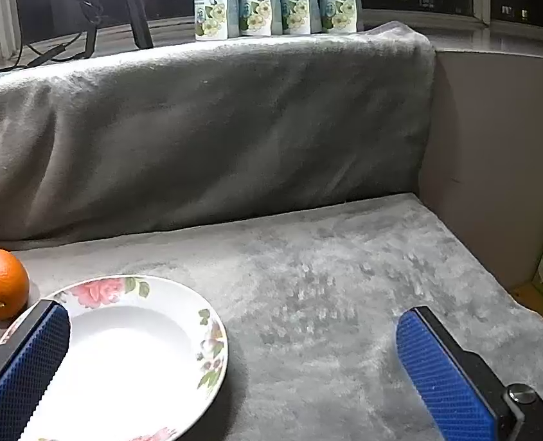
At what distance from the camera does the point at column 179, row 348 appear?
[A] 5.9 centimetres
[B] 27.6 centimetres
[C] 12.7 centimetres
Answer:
B
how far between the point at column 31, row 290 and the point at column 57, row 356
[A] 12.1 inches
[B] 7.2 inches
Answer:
A
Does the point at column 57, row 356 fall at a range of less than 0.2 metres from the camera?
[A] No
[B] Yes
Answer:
B
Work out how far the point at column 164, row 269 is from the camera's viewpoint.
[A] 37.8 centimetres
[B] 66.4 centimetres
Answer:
A
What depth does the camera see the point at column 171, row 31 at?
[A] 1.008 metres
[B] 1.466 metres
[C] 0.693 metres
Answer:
A
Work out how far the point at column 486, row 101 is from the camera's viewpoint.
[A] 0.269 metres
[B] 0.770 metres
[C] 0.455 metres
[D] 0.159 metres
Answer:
C
